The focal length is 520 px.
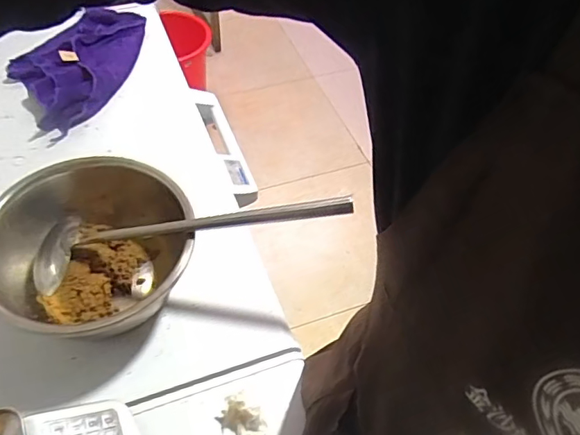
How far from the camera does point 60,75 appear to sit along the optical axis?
3.459ft

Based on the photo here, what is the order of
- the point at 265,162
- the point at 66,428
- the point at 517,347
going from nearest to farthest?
the point at 517,347 < the point at 66,428 < the point at 265,162

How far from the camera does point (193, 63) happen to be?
2108mm

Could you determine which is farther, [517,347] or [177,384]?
[177,384]

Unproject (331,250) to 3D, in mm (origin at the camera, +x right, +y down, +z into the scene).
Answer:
(152, 118, 1884)

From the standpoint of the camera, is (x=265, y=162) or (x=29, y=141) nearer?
(x=29, y=141)

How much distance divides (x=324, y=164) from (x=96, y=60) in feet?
3.951

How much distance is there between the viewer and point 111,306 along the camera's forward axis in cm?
76.3

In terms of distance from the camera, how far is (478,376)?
0.281 meters

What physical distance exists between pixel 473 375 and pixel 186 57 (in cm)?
195.4

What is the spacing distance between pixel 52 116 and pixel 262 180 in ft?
3.761

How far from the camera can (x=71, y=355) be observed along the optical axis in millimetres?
729

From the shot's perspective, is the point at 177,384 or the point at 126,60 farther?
the point at 126,60

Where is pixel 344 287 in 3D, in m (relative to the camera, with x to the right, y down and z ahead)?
(0.190, 0.245, 1.819)

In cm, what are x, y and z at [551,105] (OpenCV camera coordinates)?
(10.8, -4.6, 21.7)

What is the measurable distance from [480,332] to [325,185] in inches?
73.33

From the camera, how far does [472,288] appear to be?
0.275m

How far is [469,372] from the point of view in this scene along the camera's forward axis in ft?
0.937

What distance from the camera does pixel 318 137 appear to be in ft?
7.418

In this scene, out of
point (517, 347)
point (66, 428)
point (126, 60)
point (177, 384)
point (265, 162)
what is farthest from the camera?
point (265, 162)

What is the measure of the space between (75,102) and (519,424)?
0.981 m

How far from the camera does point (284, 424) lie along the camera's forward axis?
2.247 feet

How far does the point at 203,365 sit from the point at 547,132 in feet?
2.012
